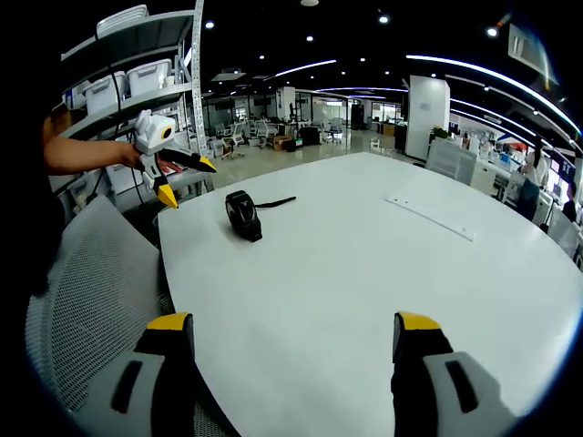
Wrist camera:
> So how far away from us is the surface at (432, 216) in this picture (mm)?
Approximately 450 millimeters.
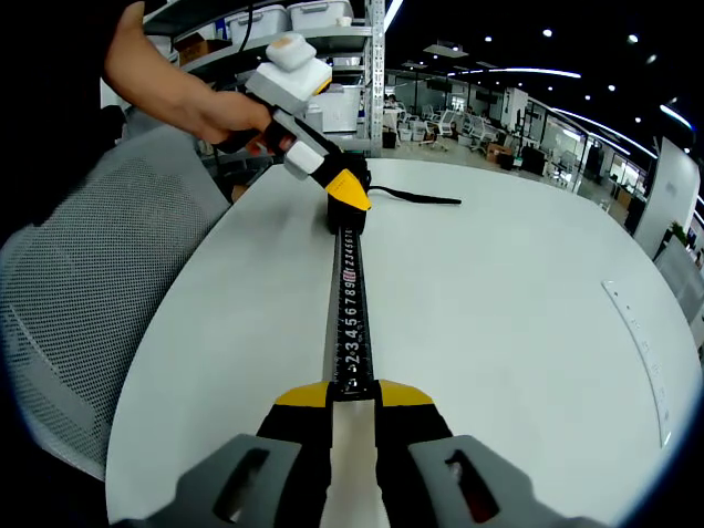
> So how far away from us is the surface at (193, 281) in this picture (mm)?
Approximately 217 millimeters.
